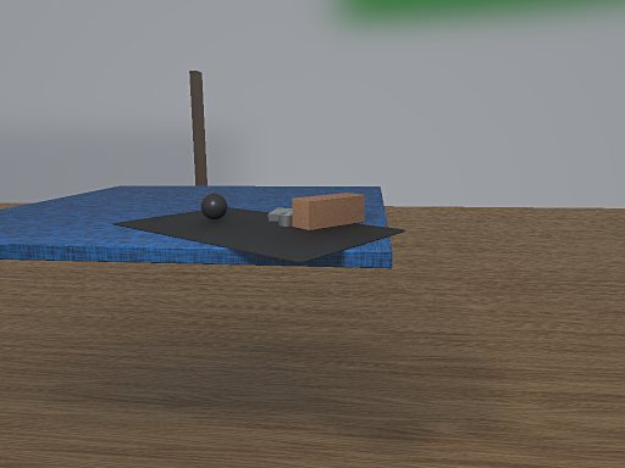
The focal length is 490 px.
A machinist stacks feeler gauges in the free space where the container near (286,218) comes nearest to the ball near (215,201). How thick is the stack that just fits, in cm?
13.0
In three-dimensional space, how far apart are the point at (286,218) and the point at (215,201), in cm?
16.8
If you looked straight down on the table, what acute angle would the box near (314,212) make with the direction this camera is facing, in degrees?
52
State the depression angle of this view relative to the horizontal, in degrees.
11
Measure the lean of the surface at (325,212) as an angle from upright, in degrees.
0
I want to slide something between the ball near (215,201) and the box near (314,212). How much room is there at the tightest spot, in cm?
16.8
